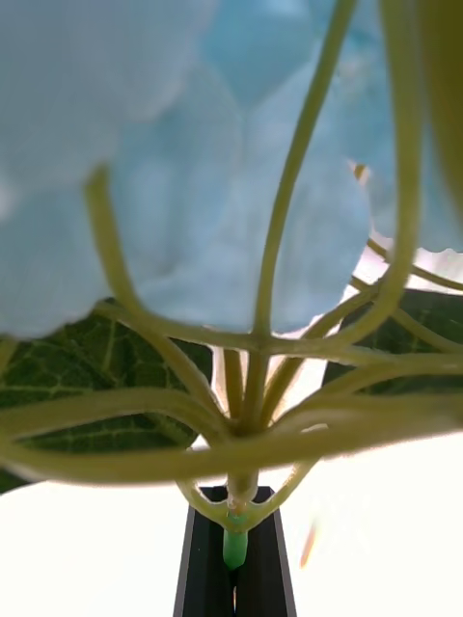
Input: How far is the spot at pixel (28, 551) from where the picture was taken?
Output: 18.5 centimeters
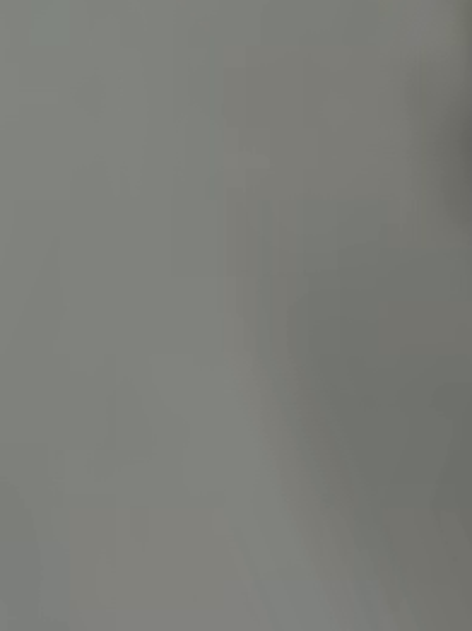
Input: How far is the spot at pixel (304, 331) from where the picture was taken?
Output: 25.8 centimeters
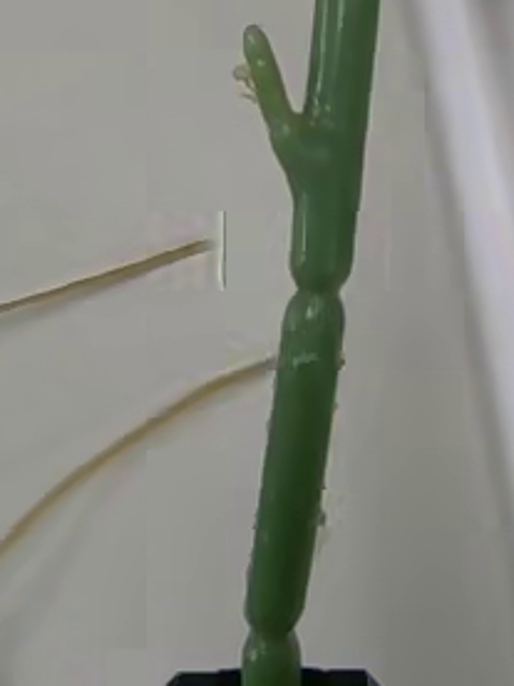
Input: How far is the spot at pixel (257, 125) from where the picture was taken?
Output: 29.9 centimeters
